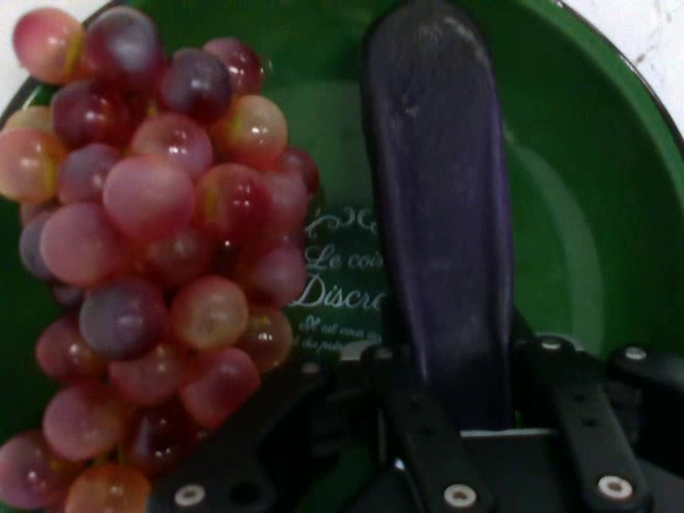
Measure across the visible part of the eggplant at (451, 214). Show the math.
Real size ~ 3.4 cm
Opposite edges: (379, 221), (509, 209)
Size in the image = sqrt((509 - 379)**2 + (221 - 209)**2) = 131 px
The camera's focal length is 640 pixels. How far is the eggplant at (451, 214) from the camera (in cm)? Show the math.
Depth = focal length * real size / size in the image = 640 * 3.4 / 131 = 16.6 cm
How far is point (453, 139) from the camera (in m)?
0.17
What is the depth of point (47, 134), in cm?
17.3
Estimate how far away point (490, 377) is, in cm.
16.4
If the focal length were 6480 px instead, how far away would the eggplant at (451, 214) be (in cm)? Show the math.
Depth = focal length * real size / size in the image = 6480 * 3.4 / 131 = 168.2 cm
